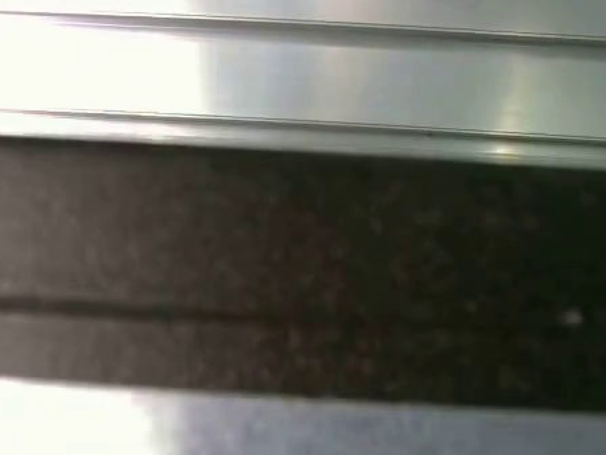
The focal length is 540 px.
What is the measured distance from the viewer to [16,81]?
20.8 cm

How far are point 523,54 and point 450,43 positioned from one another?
0.094ft

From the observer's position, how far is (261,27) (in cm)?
21.1

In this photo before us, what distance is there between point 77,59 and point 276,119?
0.272ft

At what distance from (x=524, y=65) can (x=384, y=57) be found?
54 millimetres

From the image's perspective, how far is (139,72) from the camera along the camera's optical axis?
21.0 centimetres

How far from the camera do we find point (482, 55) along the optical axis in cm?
21.3

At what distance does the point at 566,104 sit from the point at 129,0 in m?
0.176

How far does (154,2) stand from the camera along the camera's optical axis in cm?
21.1

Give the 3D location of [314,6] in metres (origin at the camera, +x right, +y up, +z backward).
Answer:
(0.004, 0.087, -0.212)

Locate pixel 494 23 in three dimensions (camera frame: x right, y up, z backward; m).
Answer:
(0.075, 0.079, -0.213)

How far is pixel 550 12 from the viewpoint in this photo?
0.214m

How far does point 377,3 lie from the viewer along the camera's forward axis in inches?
8.38

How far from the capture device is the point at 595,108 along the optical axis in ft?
0.695

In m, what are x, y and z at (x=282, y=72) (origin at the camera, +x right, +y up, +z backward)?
(-0.008, 0.061, -0.211)

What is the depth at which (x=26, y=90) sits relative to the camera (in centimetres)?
20.8

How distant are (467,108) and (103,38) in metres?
0.146
